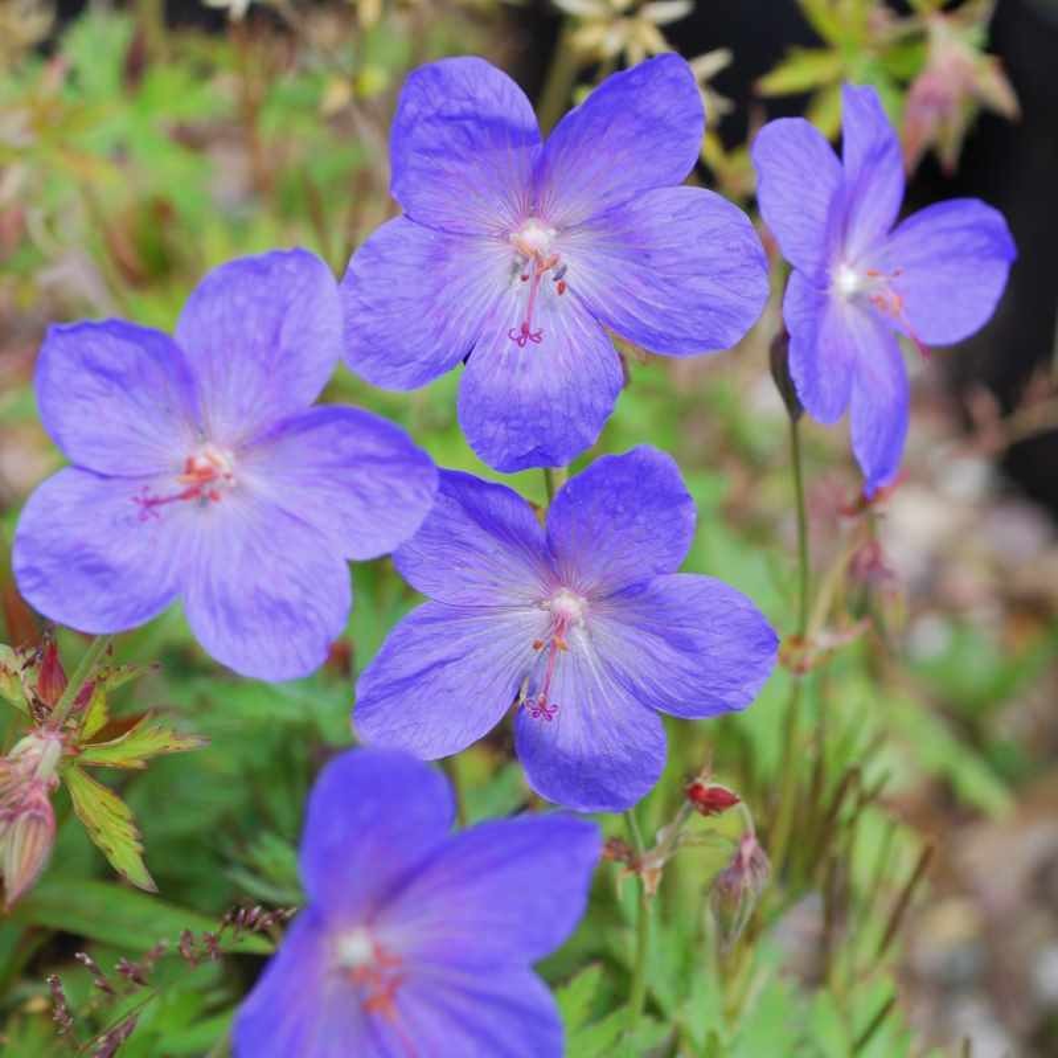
The green leaf at (121, 917) and the red seed pod at (50, 675): which one is nearer to the camera? Format: JSON

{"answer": "red seed pod"}

Give the depth of the green stem at (798, 681) relative to the camera. Give it in inches. Format: JSON

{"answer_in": 12}

For the log: distance between the green stem at (798, 681) and the green leaf at (121, 917) in inches? Format: JSON

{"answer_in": 4}

From where this photo was taken, how far away is the flower stalk at (640, 933) in inches? Format: JSON

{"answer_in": 10}

please estimate depth for point (126, 545)
Give it in inches. Format: JSON

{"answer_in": 9}

What depth would a depth sensor at the camera report for point (603, 117) in inches? Format: JSON

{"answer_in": 10}

